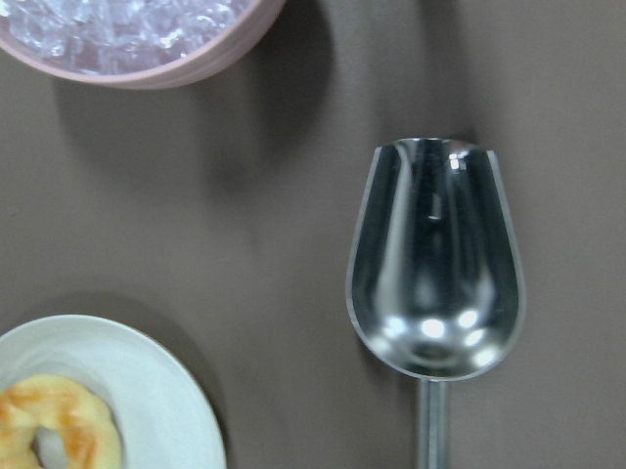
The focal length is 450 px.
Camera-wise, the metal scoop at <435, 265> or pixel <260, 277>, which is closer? metal scoop at <435, 265>
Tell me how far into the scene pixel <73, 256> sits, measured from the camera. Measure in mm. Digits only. 329
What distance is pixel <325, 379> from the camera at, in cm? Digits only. 30.5
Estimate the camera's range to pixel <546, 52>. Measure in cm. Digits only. 28.5
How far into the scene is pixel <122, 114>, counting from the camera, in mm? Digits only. 322
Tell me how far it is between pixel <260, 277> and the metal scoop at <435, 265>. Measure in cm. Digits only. 11.8
